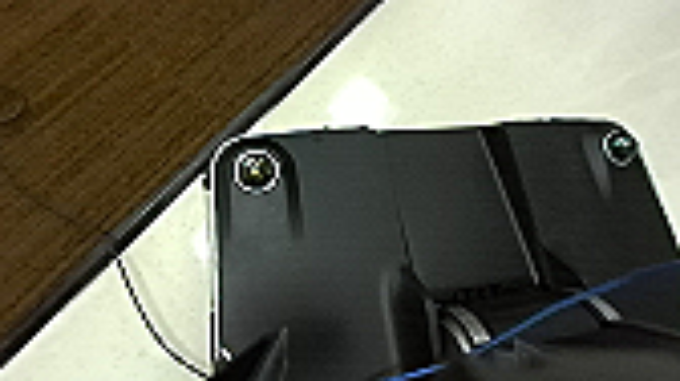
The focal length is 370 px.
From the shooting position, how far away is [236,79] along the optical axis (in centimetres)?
78.9

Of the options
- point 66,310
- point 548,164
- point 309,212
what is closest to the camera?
point 309,212

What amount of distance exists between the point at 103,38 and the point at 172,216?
403 mm

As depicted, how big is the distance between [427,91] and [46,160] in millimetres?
806

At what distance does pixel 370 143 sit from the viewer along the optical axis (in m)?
0.508

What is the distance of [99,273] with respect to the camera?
0.663m

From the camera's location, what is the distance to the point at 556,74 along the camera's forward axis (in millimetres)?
974

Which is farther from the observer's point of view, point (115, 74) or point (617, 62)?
point (617, 62)

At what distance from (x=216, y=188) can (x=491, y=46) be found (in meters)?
0.825

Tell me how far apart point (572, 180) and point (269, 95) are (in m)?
0.591

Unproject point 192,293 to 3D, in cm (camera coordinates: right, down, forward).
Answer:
(-27.5, 19.2, 68.4)

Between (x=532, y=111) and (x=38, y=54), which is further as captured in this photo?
(x=532, y=111)

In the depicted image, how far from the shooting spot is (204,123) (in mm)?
755

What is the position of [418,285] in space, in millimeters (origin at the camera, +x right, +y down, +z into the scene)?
(97, 117, 452)

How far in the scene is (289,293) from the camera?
1.421ft

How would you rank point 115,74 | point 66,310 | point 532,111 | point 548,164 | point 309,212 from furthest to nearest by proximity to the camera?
1. point 532,111
2. point 115,74
3. point 66,310
4. point 548,164
5. point 309,212

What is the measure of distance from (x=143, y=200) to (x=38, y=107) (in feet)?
0.895

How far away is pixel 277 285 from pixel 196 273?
32.8cm

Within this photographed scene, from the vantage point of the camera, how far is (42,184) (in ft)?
2.230

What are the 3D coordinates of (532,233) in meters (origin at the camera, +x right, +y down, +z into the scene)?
(0.273, 0.060, 0.522)

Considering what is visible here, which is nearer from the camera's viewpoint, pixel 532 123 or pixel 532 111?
pixel 532 123

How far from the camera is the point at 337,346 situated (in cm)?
42.1

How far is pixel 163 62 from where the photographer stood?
767 mm
